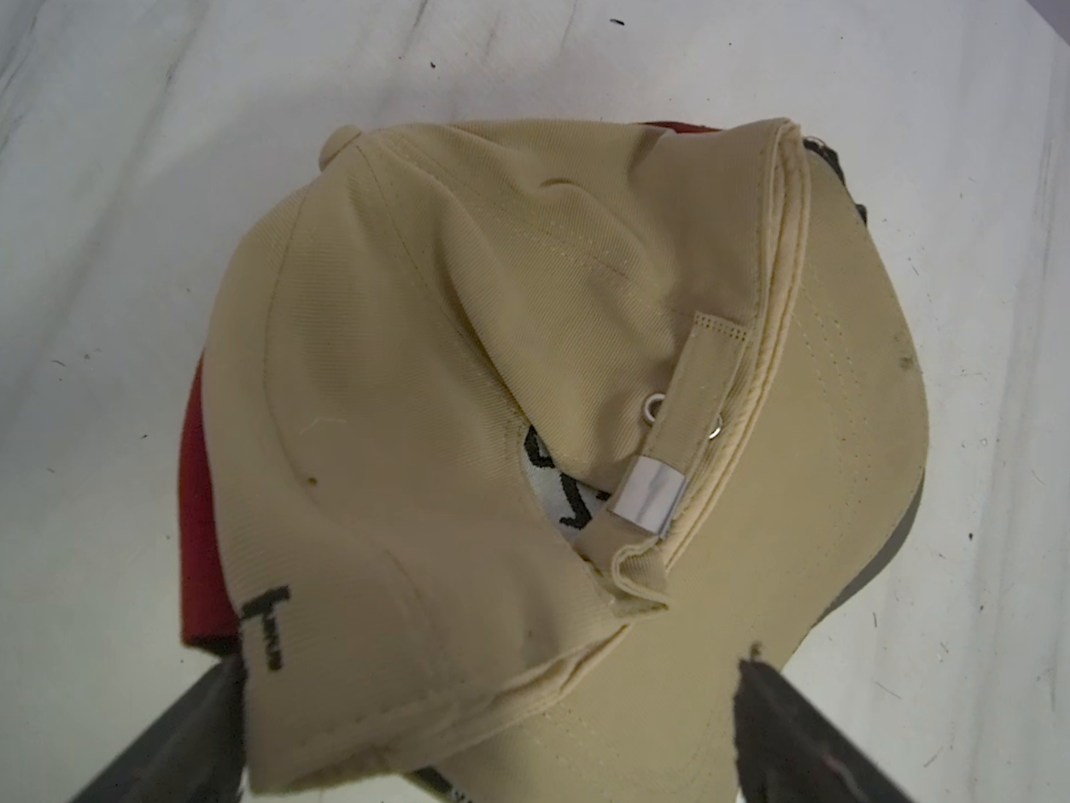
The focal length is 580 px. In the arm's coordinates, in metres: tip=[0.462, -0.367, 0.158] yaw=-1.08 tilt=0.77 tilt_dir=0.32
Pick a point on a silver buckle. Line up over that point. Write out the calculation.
Silver buckle: pixel (646, 497)
Where the gripper would land: (499, 696)
Gap right in the image ~ 0.056 m
Gap up in the image ~ 0.036 m
Image right, in the arm's axes = (cos(yaw), sin(yaw)) = (cos(-1.08), sin(-1.08)) = (0.471, -0.882)
Image up, in the arm's axes = (-sin(yaw), cos(yaw)) = (0.882, 0.471)
Move = gap right * image right + gap up * image up = 0.056 * (0.471, -0.882) + 0.036 * (0.882, 0.471) = (0.058, -0.032) m
Goal = tip + move = (0.462, -0.367) + (0.058, -0.032) = (0.520, -0.399) m
Distance to move = sqrt(0.058**2 + (-0.032)**2) = 0.066 m
Lined up already (within 0.02 m)? 0.066 >= 0.02, so no
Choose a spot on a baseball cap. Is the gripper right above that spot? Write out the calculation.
Baseball cap: pixel (447, 397)
Where the gripper would land: (499, 696)
Gap right in the image ~ -0.006 m
Gap up in the image ~ 0.061 m
Image right, in the arm's axes = (cos(yaw), sin(yaw)) = (cos(-1.08), sin(-1.08)) = (0.471, -0.882)
Image up, in the arm's axes = (-sin(yaw), cos(yaw)) = (0.882, 0.471)
Move = gap right * image right + gap up * image up = -0.006 * (0.471, -0.882) + 0.061 * (0.882, 0.471) = (0.051, 0.034) m
Goal = tip + move = (0.462, -0.367) + (0.051, 0.034) = (0.513, -0.333) m
Distance to move = sqrt(0.051**2 + 0.034**2) = 0.061 m
Lined up (within 0.02 m)? 0.061 >= 0.02, so no
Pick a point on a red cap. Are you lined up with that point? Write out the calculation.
Red cap: pixel (198, 503)
Where the gripper would land: (499, 696)
Gap right in the image ~ -0.052 m
Gap up in the image ~ 0.030 m
Image right, in the arm's axes = (cos(yaw), sin(yaw)) = (cos(-1.08), sin(-1.08)) = (0.471, -0.882)
Image up, in the arm's axes = (-sin(yaw), cos(yaw)) = (0.882, 0.471)
Move = gap right * image right + gap up * image up = -0.052 * (0.471, -0.882) + 0.030 * (0.882, 0.471) = (0.002, 0.060) m
Goal = tip + move = (0.462, -0.367) + (0.002, 0.060) = (0.464, -0.307) m
Distance to move = sqrt(0.002**2 + 0.060**2) = 0.060 m
Lined up (within 0.02 m)? 0.060 >= 0.02, so no
